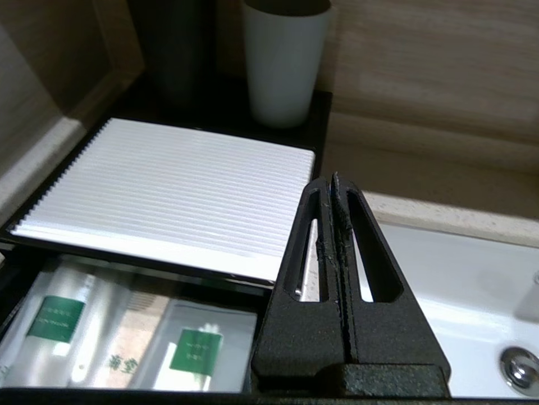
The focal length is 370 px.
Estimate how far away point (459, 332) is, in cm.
45.5
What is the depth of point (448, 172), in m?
0.435
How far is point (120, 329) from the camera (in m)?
0.256
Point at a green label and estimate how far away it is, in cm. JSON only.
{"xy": [54, 325], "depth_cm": 23.1}
